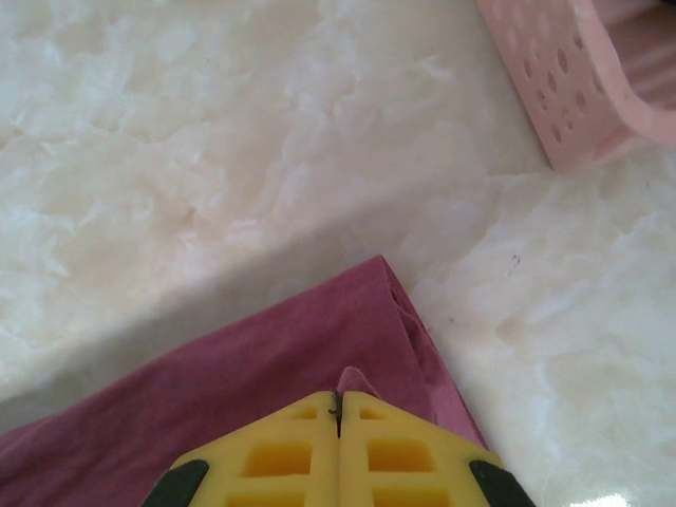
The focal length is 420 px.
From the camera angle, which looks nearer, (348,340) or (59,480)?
(348,340)

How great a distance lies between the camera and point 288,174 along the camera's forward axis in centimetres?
20.9

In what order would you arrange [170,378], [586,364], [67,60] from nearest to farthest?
1. [586,364]
2. [170,378]
3. [67,60]

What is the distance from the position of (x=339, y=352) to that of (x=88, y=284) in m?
0.148

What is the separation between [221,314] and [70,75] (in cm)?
17.2

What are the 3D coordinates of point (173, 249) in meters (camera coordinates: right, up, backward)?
(-0.087, 0.004, -0.220)

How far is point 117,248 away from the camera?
228 mm

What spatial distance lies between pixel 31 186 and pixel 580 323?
0.302 m

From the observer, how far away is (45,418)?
22.7 cm

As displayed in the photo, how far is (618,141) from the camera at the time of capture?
0.384 feet

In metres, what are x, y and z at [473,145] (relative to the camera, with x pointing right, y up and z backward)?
(0.062, 0.052, -0.190)

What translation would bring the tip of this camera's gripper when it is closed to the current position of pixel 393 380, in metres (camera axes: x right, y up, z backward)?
(0.024, -0.020, -0.093)

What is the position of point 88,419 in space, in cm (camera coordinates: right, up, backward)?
(-13.2, -8.6, -21.7)

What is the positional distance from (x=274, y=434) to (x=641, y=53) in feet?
0.687

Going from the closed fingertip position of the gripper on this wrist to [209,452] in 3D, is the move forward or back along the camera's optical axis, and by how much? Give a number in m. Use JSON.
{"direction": "back", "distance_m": 0.027}

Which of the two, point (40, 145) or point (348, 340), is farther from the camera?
point (40, 145)

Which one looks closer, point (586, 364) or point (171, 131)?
point (586, 364)

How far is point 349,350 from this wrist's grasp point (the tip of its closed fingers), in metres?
0.100

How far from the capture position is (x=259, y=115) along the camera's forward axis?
215mm

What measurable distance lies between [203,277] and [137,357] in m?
0.057

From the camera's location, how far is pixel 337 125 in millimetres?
205

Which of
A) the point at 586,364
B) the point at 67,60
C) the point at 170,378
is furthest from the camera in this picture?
the point at 67,60

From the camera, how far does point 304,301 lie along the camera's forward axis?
0.659 ft

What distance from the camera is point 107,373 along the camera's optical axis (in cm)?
22.4

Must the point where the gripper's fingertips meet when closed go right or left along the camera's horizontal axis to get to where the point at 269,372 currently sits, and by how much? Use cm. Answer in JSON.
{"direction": "left", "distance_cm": 3.4}

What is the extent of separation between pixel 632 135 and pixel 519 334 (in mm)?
98

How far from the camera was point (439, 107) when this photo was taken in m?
0.195
